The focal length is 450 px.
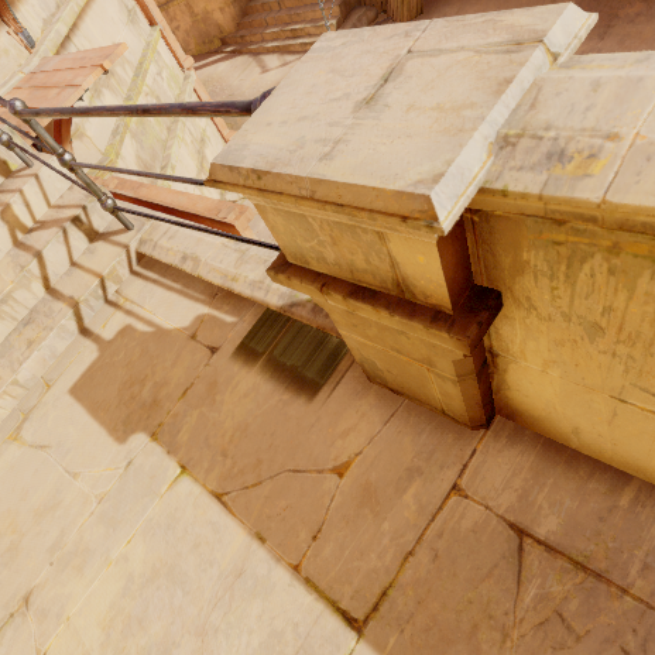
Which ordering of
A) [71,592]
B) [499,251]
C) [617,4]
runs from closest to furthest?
[499,251] → [71,592] → [617,4]

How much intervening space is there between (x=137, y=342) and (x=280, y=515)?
1536 millimetres

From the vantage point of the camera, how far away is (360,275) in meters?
1.22

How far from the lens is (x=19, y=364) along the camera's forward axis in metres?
2.82

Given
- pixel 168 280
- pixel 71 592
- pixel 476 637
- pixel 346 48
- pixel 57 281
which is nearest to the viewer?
pixel 346 48

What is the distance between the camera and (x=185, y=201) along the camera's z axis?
11.0 ft

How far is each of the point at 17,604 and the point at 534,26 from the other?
285 centimetres

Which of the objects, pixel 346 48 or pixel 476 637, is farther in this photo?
pixel 476 637

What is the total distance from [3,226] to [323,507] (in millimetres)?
3265

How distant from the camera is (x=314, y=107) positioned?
1.10 metres

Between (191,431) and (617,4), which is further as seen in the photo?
(617,4)

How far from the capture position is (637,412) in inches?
46.5

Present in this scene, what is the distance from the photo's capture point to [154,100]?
7746 millimetres

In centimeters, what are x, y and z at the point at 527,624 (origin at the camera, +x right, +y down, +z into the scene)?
(58, 88, 132)

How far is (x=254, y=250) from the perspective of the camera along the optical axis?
8.55 feet

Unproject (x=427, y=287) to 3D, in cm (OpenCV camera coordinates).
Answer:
(22, -9, 108)

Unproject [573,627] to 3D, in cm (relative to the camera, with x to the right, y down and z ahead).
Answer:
(69, 86, 129)

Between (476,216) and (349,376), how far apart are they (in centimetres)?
118

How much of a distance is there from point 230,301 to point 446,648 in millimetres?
1941

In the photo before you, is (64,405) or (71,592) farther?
(64,405)

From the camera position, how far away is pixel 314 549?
164cm

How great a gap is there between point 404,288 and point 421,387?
0.61 metres

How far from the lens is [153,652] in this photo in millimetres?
1614
